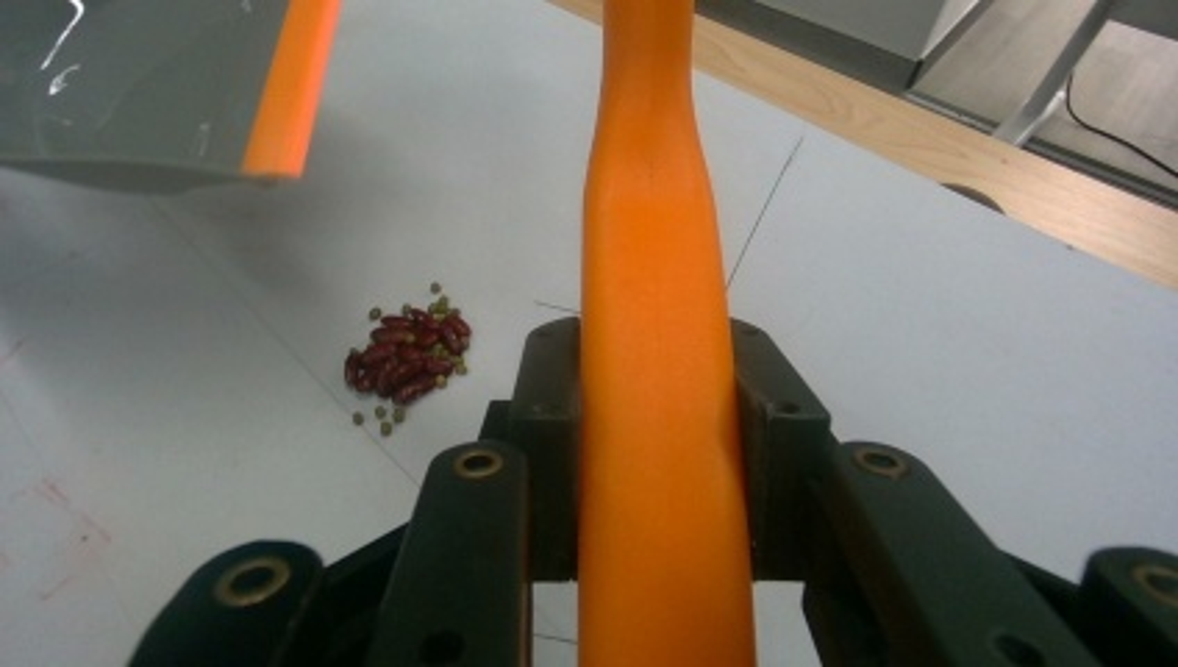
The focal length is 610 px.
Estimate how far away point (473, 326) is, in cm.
26.5
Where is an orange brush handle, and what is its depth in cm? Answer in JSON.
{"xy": [665, 576], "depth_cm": 7.4}
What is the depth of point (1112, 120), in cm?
149.2
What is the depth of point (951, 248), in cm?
29.8
